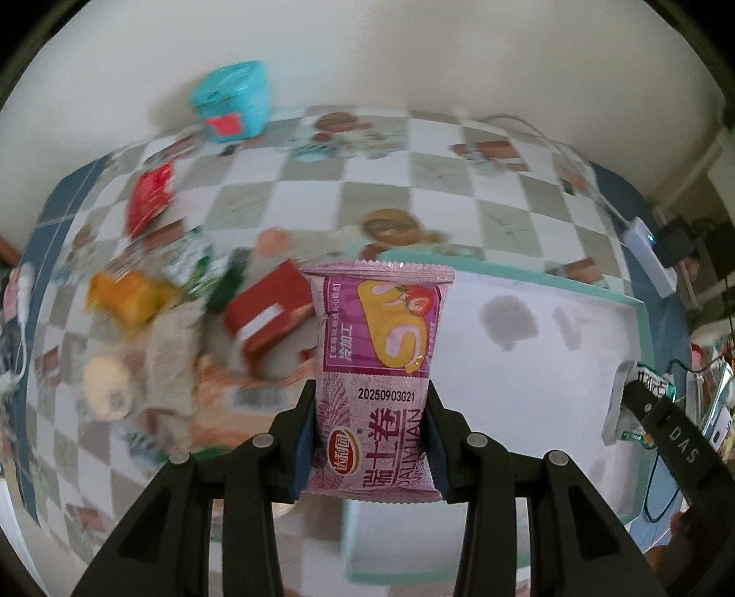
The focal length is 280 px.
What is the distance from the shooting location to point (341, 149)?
0.267 m

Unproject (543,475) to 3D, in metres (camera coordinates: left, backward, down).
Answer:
(-0.052, -0.060, 0.047)

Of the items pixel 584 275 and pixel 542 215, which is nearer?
pixel 584 275

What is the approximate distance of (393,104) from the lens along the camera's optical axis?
29.1 centimetres

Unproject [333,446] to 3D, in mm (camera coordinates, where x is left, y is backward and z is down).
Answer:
(11, -89, 44)

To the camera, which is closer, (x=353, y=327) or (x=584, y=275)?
(x=353, y=327)

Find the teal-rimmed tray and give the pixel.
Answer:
(641,321)

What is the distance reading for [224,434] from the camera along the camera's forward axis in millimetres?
149

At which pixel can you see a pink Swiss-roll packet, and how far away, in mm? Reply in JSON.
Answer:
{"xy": [378, 372], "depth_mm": 91}

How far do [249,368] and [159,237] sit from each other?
7.20 inches

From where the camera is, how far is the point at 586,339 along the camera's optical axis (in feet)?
0.669

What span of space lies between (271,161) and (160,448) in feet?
0.978

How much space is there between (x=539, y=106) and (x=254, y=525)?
46.9 centimetres

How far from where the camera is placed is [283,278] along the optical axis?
7.42 inches

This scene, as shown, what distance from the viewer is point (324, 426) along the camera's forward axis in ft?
0.299

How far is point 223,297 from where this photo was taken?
0.200 metres

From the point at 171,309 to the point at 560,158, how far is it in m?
0.486

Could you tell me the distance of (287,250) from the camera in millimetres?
224

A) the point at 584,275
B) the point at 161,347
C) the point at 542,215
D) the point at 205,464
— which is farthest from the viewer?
the point at 542,215
